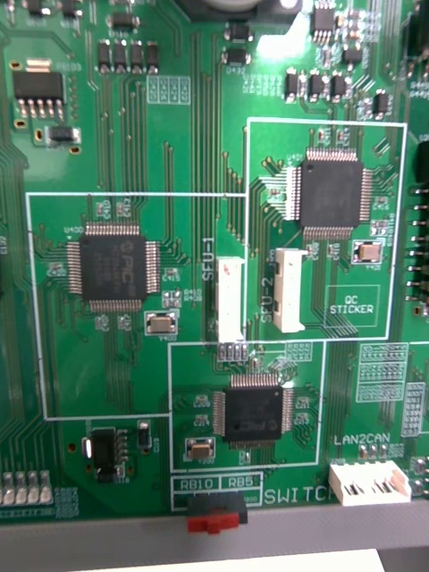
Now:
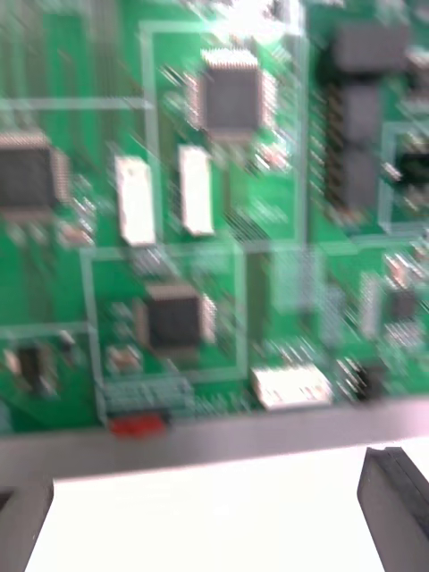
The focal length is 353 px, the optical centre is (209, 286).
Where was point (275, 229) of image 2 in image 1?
[363, 323]
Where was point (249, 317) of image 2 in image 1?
[329, 410]
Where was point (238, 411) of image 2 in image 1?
[311, 505]
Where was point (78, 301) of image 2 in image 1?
[158, 390]
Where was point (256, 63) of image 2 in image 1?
[358, 157]
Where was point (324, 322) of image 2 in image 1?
[405, 416]
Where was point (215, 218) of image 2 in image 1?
[305, 312]
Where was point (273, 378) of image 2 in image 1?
[349, 472]
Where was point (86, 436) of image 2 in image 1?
[153, 523]
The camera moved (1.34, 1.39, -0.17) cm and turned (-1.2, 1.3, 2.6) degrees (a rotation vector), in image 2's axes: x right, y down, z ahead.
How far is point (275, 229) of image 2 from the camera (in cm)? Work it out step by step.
Match in image 1: (363, 323)
Lens distortion: small
Without the rotation = (363, 323) rotated by (1.2, -1.3, -2.6) degrees = (355, 308)
Disparity in x = 355 - 275 = 80 px
Pixels from centre = 355 - 209 = 146 px
Depth = (focal length * move right - pixels from centre * move ahead) / disparity = (353 * 1.34 - 146 * (-0.17)) / 80 = (473.02 - (-24.82)) / 80 = 497.84 / 80 = 6.2 cm
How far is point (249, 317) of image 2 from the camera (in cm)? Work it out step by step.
Match in image 1: (329, 410)
Lens distortion: small
Without the rotation = (329, 410) rotated by (1.2, -1.3, -2.6) degrees = (325, 396)
Disparity in y = 396 - 317 = 79 px
Pixels from centre = 396 - 286 = 110 px
Depth = (focal length * move down - pixels from centre * move ahead) / disparity = (353 * 1.39 - 110 * (-0.17)) / 79 = (490.67 - (-18.7)) / 79 = 509.37 / 79 = 6.4 cm
